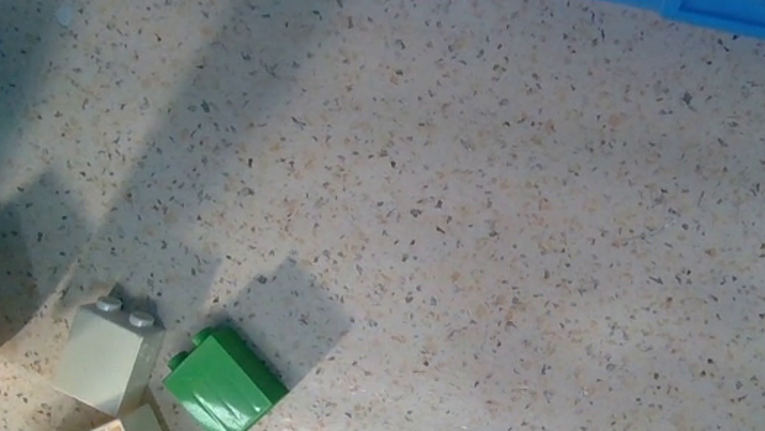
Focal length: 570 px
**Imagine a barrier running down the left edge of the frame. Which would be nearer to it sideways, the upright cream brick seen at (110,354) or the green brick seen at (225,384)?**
the upright cream brick

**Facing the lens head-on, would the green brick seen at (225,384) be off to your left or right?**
right

